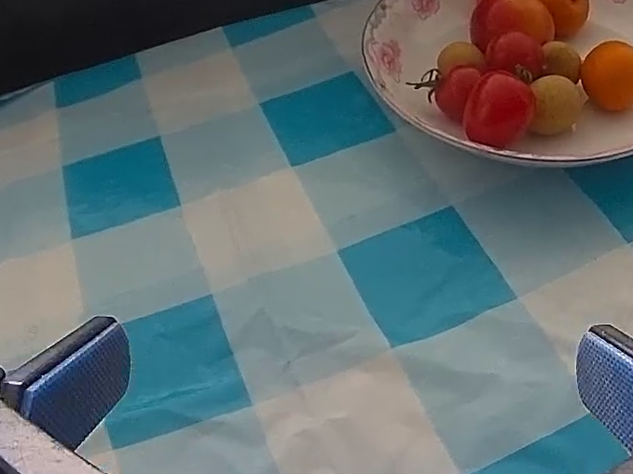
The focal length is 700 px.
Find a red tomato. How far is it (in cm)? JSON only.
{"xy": [502, 101], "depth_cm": 28.5}
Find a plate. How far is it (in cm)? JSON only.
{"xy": [631, 5], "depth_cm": 36.2}
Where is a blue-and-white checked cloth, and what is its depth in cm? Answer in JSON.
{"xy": [357, 307], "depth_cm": 26.6}
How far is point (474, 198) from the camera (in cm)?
30.1
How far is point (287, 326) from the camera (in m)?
0.261
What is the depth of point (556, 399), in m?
0.229
